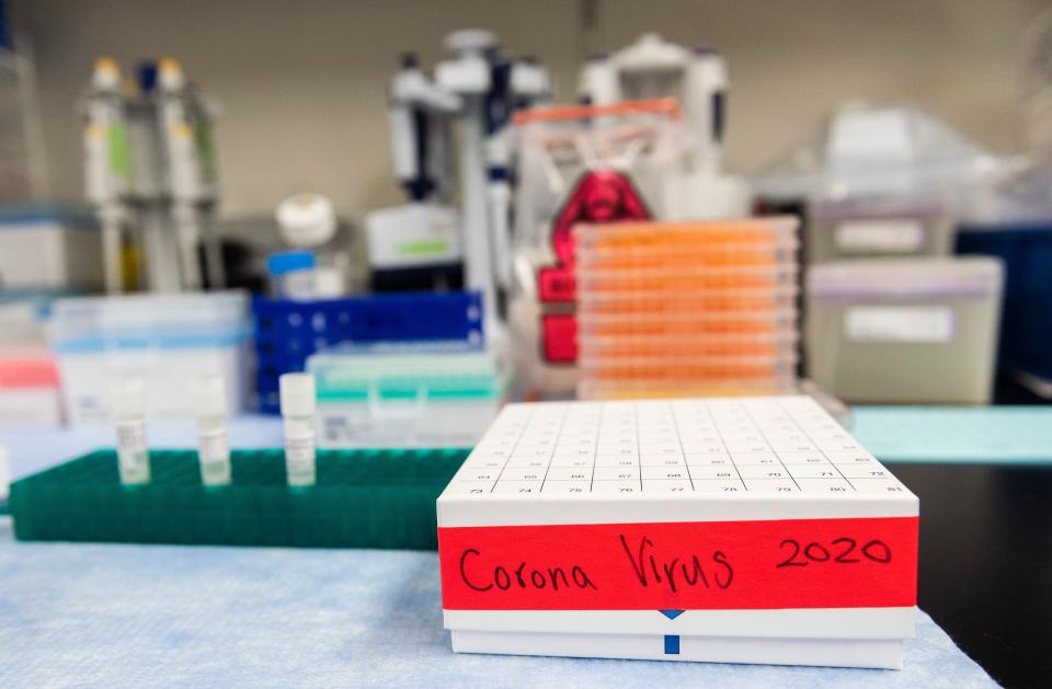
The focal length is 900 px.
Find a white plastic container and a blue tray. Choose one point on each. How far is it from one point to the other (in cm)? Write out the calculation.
White plastic container: pixel (150, 351), depth: about 52.8 cm
Blue tray: pixel (353, 325), depth: about 51.4 cm
Offset across the image: about 12.2 cm
Depth offset = 52.8 - 51.4 = 1.4 cm
Straight-line distance = sqrt(offset across the image^2 + depth offset^2) = sqrt(12.2^2 + 1.4^2) = 12.3 cm
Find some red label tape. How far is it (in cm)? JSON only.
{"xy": [682, 566], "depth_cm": 27.7}
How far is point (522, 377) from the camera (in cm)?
52.3
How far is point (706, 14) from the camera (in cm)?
73.2
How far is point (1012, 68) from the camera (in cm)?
71.0
